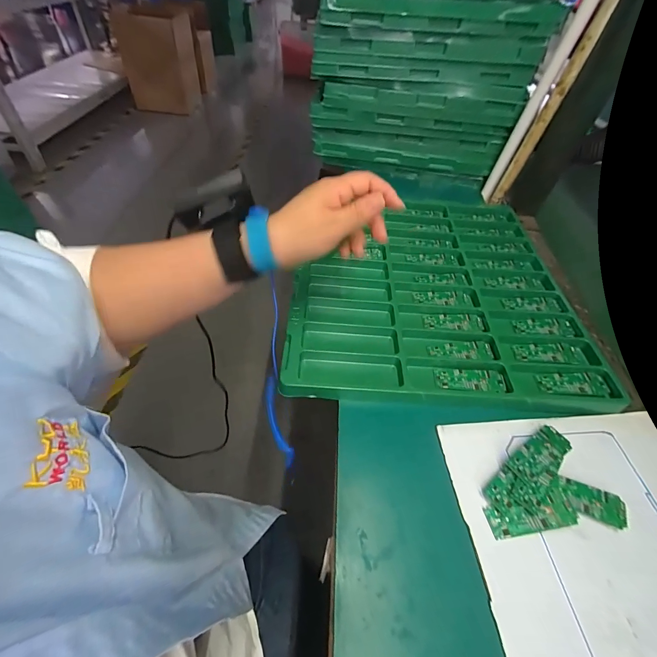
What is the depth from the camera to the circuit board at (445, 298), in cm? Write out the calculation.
Opposite edges: (412, 298), (471, 298)
Real size across the line of sight: about 8.1 cm
Apparent size = 471 - 412 = 59 px
Focal length: about 330 px
Depth = focal length * real size / apparent size = 330 * 8.1 / 59 = 45.3 cm
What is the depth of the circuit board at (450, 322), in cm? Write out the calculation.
Opposite edges: (422, 321), (484, 323)
Real size across the line of sight: about 8.0 cm
Apparent size = sqrt((484 - 422)^2 + (323 - 321)^2) = 62 px
Depth = focal length * real size / apparent size = 330 * 8.0 / 62 = 42.6 cm
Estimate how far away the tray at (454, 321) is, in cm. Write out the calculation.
Opposite edges: (279, 374), (629, 399)
Real size across the line of sight: about 50.3 cm
Apparent size = sqrt((629 - 279)^2 + (399 - 374)^2) = 351 px
Depth = focal length * real size / apparent size = 330 * 50.3 / 351 = 47.3 cm
